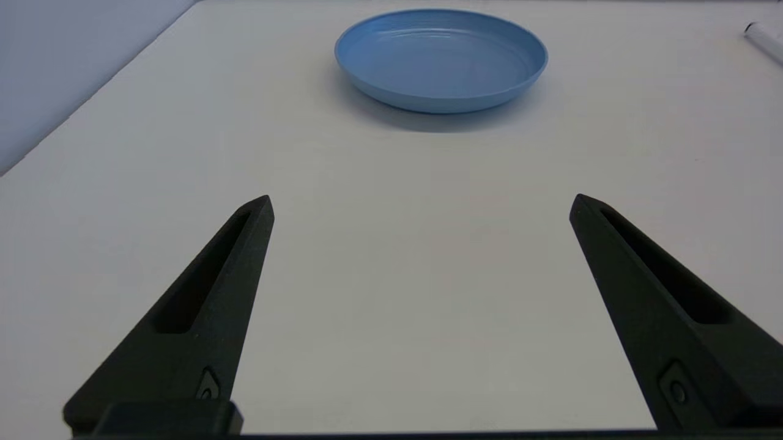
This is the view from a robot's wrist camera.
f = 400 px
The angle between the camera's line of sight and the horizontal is 45 deg.
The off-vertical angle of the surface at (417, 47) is 85 deg.
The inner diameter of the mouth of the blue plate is 0.193 m.
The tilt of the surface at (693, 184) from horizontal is 0 deg.
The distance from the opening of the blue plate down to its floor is 0.021 m.
